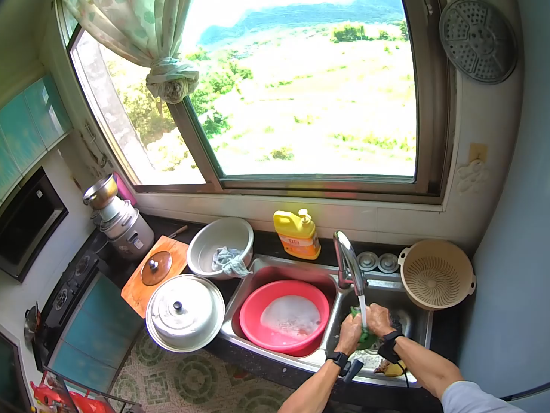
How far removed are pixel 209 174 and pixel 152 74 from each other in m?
0.50

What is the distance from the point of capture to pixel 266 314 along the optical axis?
89.7cm

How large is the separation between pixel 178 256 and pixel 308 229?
70.9cm

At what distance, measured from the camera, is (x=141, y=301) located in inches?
36.06

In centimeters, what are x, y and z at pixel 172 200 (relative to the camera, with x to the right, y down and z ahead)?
(-64.5, -3.7, 134.2)

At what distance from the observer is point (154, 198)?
4.505 feet

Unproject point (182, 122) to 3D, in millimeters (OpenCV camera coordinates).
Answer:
(-358, -323, 790)

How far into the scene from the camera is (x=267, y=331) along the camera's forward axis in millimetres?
856

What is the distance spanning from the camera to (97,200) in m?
0.98

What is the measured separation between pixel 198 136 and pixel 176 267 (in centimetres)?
63.1

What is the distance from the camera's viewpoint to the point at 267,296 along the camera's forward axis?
86.7 centimetres

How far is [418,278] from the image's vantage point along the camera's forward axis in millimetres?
659

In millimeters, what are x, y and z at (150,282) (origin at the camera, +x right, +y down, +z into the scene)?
(-624, 376, 977)

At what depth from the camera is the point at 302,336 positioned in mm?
792

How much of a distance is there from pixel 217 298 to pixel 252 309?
14.3 centimetres

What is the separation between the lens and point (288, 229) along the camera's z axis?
0.80m

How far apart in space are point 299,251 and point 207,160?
51.2 cm
